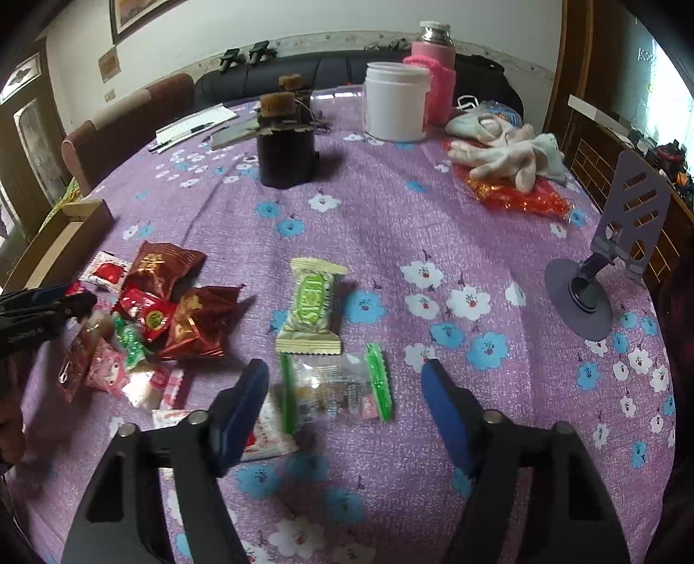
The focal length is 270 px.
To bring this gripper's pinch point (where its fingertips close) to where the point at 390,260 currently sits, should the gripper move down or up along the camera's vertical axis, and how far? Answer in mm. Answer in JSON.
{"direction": "up", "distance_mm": 58}

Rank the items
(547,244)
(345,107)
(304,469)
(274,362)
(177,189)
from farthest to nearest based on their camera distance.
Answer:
(345,107), (177,189), (547,244), (274,362), (304,469)

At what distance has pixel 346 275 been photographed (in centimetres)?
17.5

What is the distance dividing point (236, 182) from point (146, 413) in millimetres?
236

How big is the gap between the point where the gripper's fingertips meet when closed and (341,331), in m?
0.026

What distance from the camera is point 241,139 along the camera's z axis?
34.7 centimetres

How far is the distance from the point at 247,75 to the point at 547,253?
5.142 ft

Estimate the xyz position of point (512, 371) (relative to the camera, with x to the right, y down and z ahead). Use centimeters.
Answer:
(9.2, 4.4, 12.2)

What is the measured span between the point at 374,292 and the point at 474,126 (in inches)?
11.46

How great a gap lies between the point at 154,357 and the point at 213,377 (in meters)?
0.040

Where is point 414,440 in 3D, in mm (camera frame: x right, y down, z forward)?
(34, 72, 112)

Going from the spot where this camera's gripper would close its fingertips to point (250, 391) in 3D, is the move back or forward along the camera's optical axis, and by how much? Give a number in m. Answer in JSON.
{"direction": "back", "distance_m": 0.042}

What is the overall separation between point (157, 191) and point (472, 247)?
1.218ft

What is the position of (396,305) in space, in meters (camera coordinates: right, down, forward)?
(0.031, 0.008, 0.160)

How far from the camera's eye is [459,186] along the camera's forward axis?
0.222 meters

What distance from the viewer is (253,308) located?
0.162 metres

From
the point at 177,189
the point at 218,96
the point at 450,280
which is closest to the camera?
the point at 450,280

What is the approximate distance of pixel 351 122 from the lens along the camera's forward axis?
353mm

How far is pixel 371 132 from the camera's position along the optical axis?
31.8 cm

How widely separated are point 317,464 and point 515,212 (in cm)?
25.3

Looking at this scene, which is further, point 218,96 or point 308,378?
point 218,96

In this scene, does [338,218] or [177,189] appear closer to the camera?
[338,218]

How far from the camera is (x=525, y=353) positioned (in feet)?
0.394

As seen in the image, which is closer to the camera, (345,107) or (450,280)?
(450,280)

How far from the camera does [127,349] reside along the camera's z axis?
12.4 centimetres

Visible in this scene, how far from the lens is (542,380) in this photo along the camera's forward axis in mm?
122

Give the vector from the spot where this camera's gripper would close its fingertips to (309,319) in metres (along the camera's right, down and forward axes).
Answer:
(-0.020, -0.022, 0.010)
